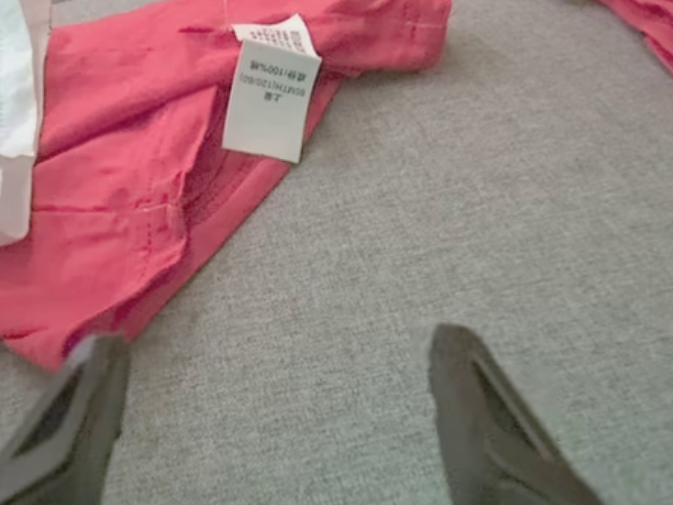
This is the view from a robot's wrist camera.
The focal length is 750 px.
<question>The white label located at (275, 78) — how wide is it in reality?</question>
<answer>roughly 2.4 centimeters</answer>
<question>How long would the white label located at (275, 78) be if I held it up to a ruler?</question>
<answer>roughly 4.4 centimeters</answer>
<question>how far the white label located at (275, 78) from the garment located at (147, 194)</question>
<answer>roughly 5.7 centimeters</answer>
